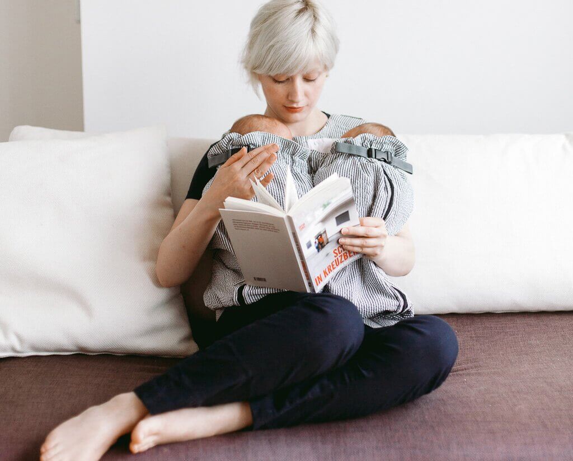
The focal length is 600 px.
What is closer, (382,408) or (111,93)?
(382,408)

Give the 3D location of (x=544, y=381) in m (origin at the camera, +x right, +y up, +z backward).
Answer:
(0.57, -0.33, -1.33)

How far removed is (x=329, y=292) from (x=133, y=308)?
48 cm

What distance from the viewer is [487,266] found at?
5.44ft

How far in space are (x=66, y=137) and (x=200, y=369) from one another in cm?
89

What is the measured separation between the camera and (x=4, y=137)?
2242 mm

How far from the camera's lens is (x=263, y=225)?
1.16 meters

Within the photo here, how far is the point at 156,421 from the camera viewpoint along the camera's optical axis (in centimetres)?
103

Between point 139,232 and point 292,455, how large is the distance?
713 millimetres

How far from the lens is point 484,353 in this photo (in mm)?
1487

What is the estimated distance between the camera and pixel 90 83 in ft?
6.26

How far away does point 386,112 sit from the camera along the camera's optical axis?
82.5 inches

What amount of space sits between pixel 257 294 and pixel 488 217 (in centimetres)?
73

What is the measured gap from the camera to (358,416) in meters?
1.15

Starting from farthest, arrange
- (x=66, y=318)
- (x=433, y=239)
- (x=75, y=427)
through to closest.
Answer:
(x=433, y=239)
(x=66, y=318)
(x=75, y=427)

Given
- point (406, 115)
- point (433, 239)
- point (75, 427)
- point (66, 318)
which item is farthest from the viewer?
point (406, 115)

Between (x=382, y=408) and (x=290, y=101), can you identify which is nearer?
(x=382, y=408)

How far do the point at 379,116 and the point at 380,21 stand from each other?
31 cm

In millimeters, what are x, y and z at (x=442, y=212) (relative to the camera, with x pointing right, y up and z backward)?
(437, 52, -1678)

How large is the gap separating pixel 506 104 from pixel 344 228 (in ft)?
3.98

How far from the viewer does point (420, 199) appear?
5.54 ft

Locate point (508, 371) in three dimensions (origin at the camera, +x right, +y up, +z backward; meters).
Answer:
(0.51, -0.32, -1.39)

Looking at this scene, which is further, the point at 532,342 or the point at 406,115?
the point at 406,115
